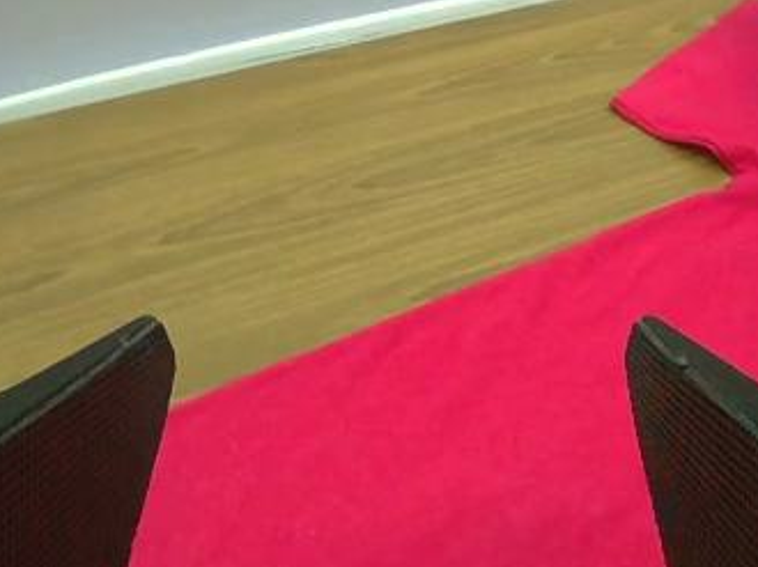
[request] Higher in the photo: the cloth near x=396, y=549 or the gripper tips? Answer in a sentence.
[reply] In the photo, the gripper tips appear higher than the cloth near x=396, y=549.
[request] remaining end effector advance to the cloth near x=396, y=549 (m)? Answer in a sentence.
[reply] The fingertips would come level with the cloth near x=396, y=549 after a forward move of 0.061 m.
